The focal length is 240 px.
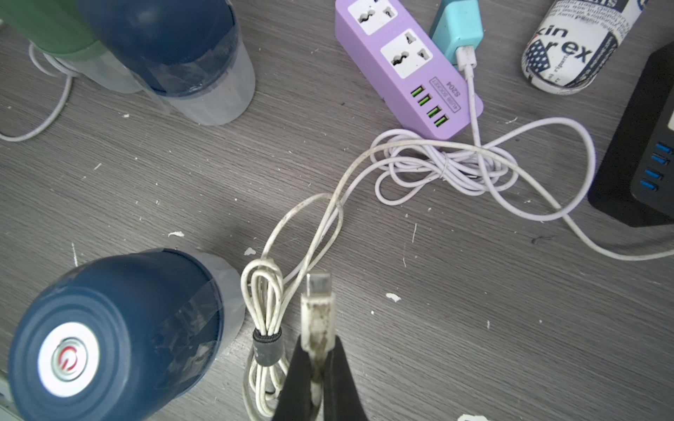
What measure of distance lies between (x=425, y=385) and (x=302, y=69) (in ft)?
0.966

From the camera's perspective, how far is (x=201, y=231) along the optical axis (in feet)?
0.750

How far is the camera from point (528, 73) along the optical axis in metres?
0.208

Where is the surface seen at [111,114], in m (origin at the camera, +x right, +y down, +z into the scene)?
(-0.229, -0.099, 0.253)

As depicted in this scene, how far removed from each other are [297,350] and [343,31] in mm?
252

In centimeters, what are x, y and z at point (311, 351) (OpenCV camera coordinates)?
(-0.4, 4.2, 7.5)

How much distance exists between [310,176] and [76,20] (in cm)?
20.0

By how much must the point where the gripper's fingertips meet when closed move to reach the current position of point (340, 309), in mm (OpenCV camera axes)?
(13, 30, 113)

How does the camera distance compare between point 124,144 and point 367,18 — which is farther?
point 124,144

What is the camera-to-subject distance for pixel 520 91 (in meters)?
0.221

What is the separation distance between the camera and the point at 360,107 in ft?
0.760

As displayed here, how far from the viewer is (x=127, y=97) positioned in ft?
0.836

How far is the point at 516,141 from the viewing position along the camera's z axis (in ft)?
0.708

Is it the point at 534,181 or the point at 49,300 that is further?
the point at 534,181

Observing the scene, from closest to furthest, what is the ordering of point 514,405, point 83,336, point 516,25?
point 83,336
point 514,405
point 516,25

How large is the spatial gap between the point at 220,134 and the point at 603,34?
1.093 ft

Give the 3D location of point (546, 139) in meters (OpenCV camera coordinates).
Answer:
(0.202, -0.062, 0.214)

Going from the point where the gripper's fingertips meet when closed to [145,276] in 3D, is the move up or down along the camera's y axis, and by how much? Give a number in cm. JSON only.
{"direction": "up", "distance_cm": 2.0}

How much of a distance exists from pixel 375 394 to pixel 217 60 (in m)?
0.274

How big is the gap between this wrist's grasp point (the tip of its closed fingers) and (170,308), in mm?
86

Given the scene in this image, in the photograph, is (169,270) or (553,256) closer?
(169,270)

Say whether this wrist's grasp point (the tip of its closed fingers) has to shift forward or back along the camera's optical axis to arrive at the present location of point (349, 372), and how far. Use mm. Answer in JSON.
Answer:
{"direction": "back", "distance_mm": 23}

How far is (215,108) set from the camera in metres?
0.207

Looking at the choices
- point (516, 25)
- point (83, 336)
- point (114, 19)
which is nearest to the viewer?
point (83, 336)

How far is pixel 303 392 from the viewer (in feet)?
0.214

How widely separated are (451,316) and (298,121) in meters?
0.217

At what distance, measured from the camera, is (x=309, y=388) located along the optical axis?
0.067m
